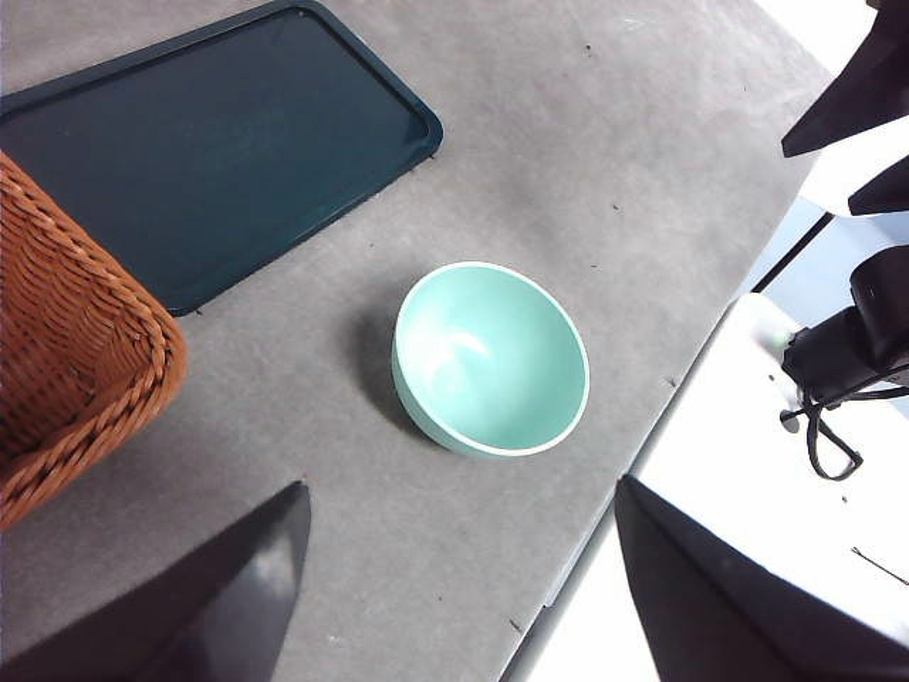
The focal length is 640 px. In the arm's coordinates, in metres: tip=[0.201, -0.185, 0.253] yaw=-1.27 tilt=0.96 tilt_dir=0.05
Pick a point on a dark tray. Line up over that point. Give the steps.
Dark tray: pixel (200, 141)
Where the gripper would land: (308, 651)
Offset right in the picture ≈ -0.106 m
Offset up in the picture ≈ 0.286 m
Picture right, in the arm's axes = (cos(yaw), sin(yaw)) = (cos(-1.27), sin(-1.27)) = (0.296, -0.955)
Picture up, in the arm's axes = (-sin(yaw), cos(yaw)) = (0.955, 0.296)
Move = offset right × picture right + offset up × picture up = -0.106 × (0.296, -0.955) + 0.286 × (0.955, 0.296) = (0.242, 0.186) m
Goal = tip + move = (0.201, -0.185) + (0.242, 0.186) = (0.443, 0.001) m
Distance to move = √(0.242² + 0.186²) = 0.305 m
Lined up already (within 0.02 m)? 0.305 ≥ 0.02, so no
